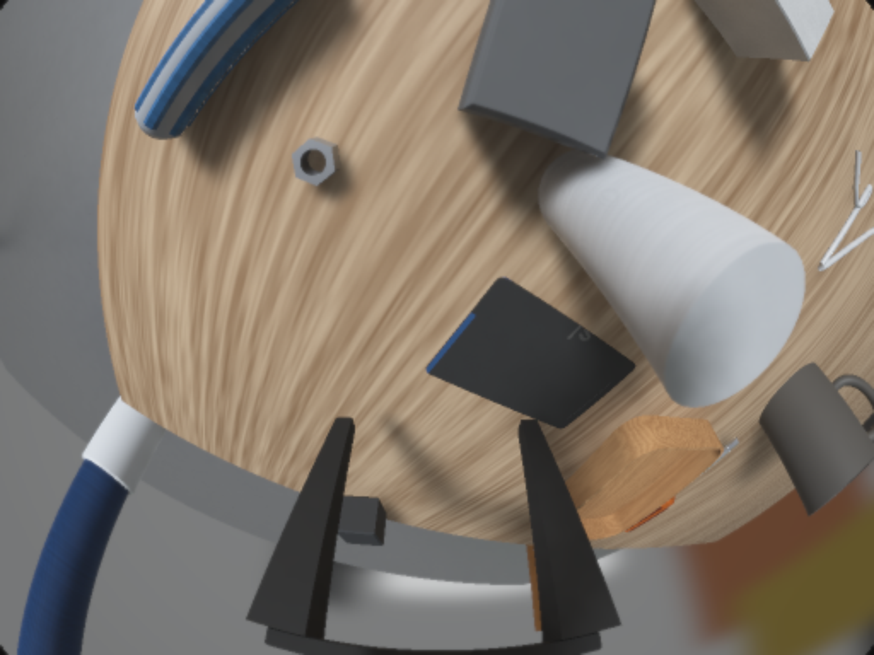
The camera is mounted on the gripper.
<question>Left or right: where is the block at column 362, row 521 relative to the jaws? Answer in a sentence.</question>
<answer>Aligning the TCP with the block at column 362, row 521 requires a shift to the left.</answer>
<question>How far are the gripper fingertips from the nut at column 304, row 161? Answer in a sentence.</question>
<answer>The nut at column 304, row 161 lies roughly 106 mm from the fingertips.</answer>
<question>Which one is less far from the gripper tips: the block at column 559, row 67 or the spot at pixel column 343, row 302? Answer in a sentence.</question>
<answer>Of the block at column 559, row 67 and the spot at pixel column 343, row 302, the one closer to the gripper's fingertips is the spot at pixel column 343, row 302.</answer>
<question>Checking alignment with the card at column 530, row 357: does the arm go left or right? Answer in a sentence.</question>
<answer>With the gripper as reference, the card at column 530, row 357 sits to the right.</answer>
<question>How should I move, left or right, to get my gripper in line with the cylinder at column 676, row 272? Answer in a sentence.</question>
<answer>Relative to the end effector, the cylinder at column 676, row 272 falls on the right.</answer>
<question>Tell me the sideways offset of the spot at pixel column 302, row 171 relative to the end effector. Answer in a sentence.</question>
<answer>Relative to the jaws, the side-to-side position of the spot at pixel column 302, row 171 is 40 mm to the left.</answer>
